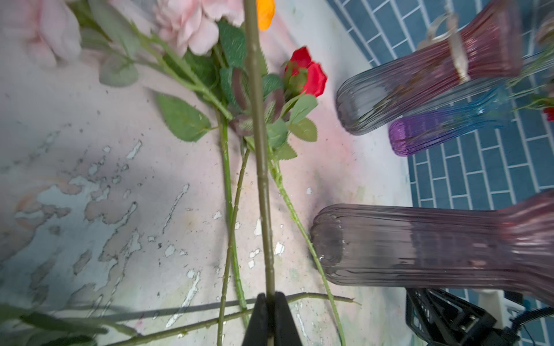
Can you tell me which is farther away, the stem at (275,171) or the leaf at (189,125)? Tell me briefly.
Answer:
Farther: the stem
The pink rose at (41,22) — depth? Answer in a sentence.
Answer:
The pink rose at (41,22) sits about 102 millimetres away.
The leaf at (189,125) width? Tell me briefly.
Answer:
Looks like 29 millimetres.
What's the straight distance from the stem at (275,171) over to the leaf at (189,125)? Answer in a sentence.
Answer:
I'd say 99 millimetres.
